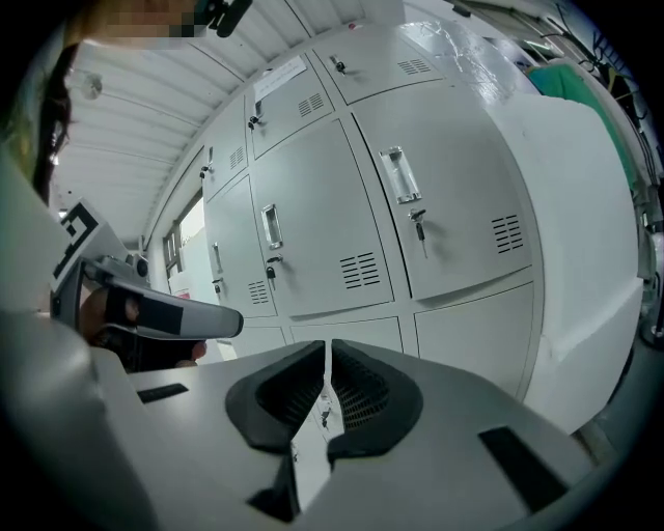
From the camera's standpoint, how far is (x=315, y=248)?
1.070ft

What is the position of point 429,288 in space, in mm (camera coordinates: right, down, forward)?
(167, 44, 237)

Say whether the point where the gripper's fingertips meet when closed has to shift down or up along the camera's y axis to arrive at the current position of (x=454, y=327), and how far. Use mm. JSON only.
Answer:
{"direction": "down", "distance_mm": 69}

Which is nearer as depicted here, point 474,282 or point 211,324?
point 211,324

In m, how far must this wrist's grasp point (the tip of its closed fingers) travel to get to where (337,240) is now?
0.227

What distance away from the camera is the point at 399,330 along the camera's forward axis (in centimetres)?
28.2

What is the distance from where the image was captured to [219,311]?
0.338 feet

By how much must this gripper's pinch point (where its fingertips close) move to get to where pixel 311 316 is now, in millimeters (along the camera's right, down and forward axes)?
(-34, 74, 247)

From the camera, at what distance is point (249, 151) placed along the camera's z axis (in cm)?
39.9

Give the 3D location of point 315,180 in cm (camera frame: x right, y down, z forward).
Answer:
(-3.0, -17.7, 31.8)

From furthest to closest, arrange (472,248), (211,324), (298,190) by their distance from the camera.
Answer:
(298,190)
(472,248)
(211,324)

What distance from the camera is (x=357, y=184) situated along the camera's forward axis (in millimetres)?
289

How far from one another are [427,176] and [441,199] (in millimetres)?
46

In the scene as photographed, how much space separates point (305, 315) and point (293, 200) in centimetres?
27.0

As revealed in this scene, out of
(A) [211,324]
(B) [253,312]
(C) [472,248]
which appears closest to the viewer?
(A) [211,324]

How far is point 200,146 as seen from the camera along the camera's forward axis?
1217 millimetres

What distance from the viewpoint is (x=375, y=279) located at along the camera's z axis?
11.44 inches

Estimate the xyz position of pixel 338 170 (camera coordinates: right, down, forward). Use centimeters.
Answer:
(1.9, -19.1, 29.9)

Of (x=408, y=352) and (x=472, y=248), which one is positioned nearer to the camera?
(x=472, y=248)

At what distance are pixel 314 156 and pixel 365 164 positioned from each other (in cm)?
12.0

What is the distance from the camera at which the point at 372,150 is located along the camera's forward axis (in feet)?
0.862

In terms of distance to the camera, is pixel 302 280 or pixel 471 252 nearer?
pixel 471 252

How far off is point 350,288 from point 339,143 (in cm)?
31.2

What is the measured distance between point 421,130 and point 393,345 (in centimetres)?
43.1

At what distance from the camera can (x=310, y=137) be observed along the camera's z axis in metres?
0.317

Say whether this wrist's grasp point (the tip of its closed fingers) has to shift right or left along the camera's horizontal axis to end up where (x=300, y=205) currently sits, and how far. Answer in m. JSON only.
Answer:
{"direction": "left", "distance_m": 0.058}

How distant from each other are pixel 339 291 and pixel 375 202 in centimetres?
18.8
